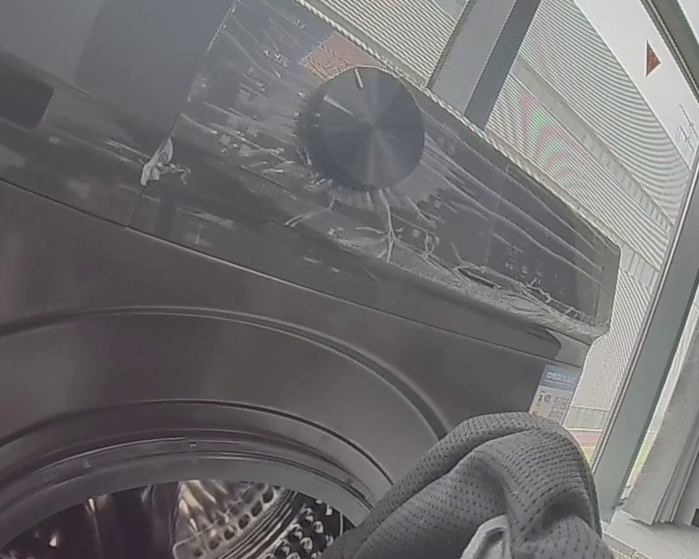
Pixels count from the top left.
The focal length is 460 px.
**Question:** How far off is the spot at pixel [668, 541] from whoever took this picture in cm?
**Answer:** 150 centimetres

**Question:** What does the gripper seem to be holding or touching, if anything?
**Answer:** A dark grey piece of fabric

**Question:** Is the gap between the camera and the garment located at [502, 483] smaller than 6 centimetres?
**Answer:** no

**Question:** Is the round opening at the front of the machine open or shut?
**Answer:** The round opening is open, so the metal inside can be seen.

**Question:** When you look at this photo, can you tell me which of the two, the spot at pixel [609, 387] or the spot at pixel [207, 56], is positioned farther away from the camera that took it?
**Answer:** the spot at pixel [609, 387]

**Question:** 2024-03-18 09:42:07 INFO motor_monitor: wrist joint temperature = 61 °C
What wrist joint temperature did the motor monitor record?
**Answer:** The motor monitor recorded a wrist joint temperature of 61 °C.

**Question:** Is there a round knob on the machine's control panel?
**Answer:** Yes, there is a large round knob on the control panel.

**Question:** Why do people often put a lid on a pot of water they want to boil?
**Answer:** A lid traps heat, so the water boils sooner.

**Question:** Along the viewing direction, how far away is the spot at pixel [573, 38] in cm?
**Answer:** 111 centimetres

